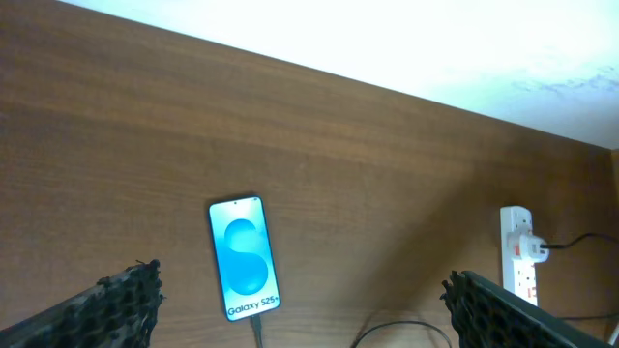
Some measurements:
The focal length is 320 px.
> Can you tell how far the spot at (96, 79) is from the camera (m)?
about 0.407 m
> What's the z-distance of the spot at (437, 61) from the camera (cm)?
about 49.3 cm
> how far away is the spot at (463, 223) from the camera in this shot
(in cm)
about 59.8 cm
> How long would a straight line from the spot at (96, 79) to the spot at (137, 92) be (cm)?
about 5.0 cm
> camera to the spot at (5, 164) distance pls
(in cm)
about 35.8 cm
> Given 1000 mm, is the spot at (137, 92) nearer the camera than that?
yes
